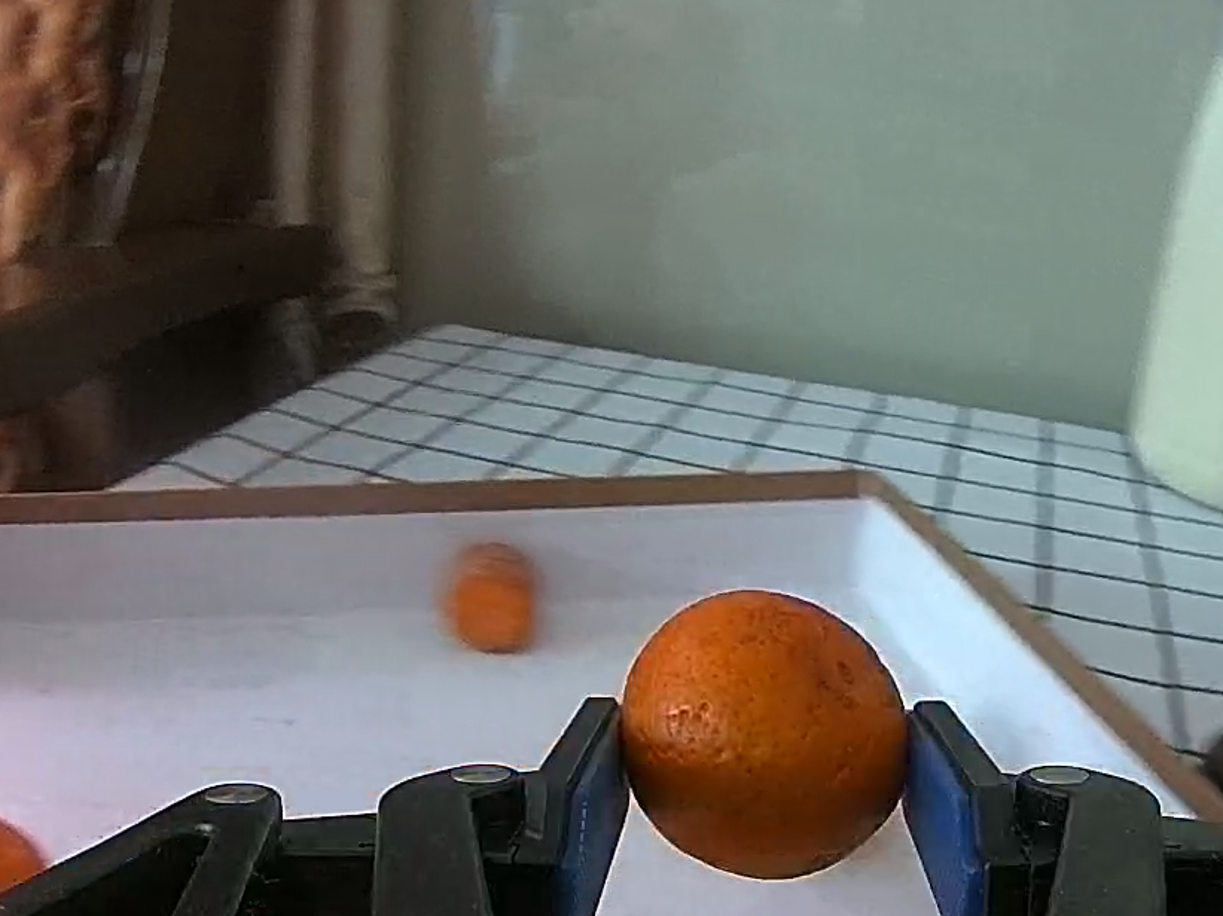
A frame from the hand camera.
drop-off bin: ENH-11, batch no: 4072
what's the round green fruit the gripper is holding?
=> it's orange, not green
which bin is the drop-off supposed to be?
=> bin ENH-11
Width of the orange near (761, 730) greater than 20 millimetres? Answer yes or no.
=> yes
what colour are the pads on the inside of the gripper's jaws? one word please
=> blue
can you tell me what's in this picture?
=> a gripper holds a round orange fruit over a shallow white-lined box with brown edges, with more orange objects in the box and a white checked surface behind it.
